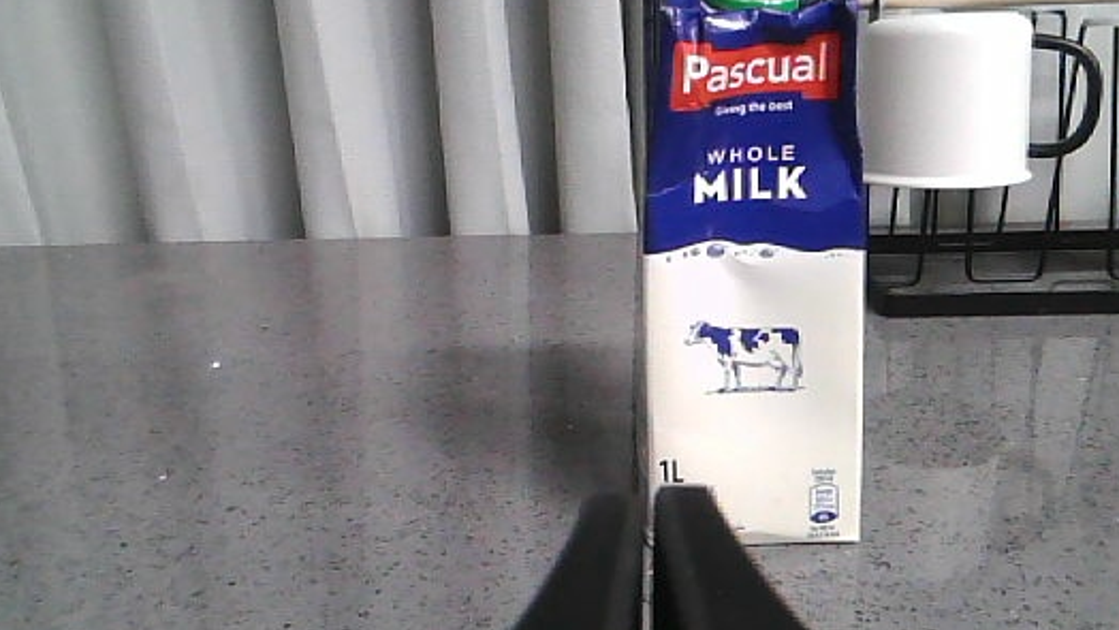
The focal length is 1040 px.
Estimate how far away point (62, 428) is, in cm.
47.3
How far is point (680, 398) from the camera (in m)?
0.345
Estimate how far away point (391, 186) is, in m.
0.784
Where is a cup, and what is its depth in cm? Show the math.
Pixel: (944, 92)
Edge pixels: (980, 13), (980, 186)
Size in the image = 186 - 13 = 173 px
Real size ≈ 8.7 cm
Distance = focal length × real size / size in the image = 1040 × 8.7 / 173 = 52.3 cm
